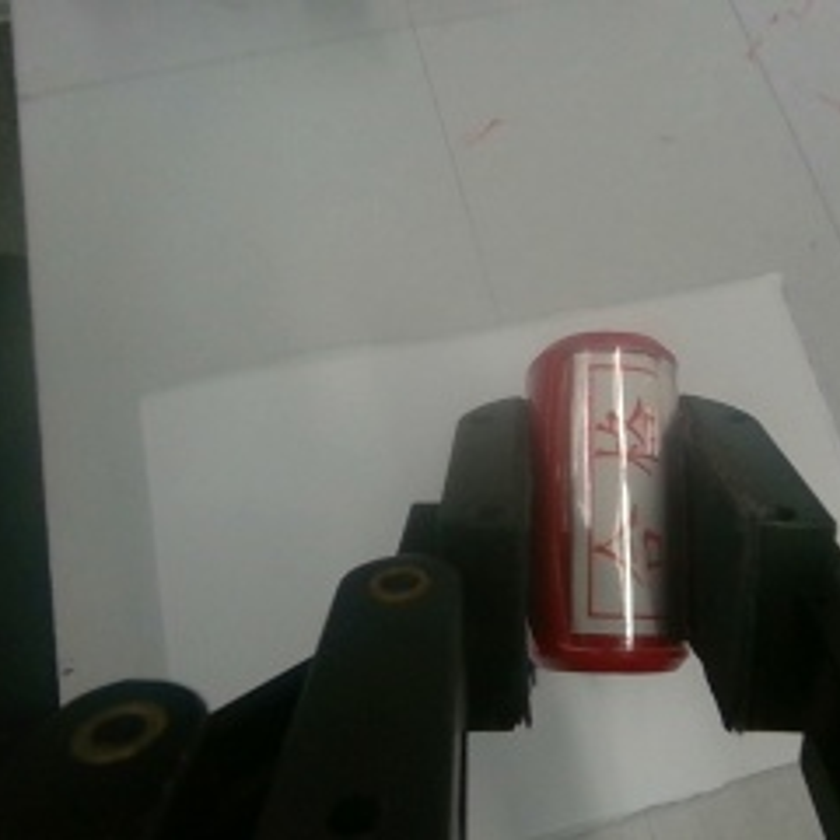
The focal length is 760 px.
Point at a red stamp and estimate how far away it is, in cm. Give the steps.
Location: (603, 509)
Endpoints: (600, 333), (609, 669)
Span in pixels = √((609 - 600)² + (669 - 333)²) = 336 px
Real span ≈ 4.1 cm
Depth = focal length × real span / span in pixels = 760 × 4.1 / 336 = 9.3 cm
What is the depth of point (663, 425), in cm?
9.6
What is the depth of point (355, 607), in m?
0.067
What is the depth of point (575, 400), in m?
0.096
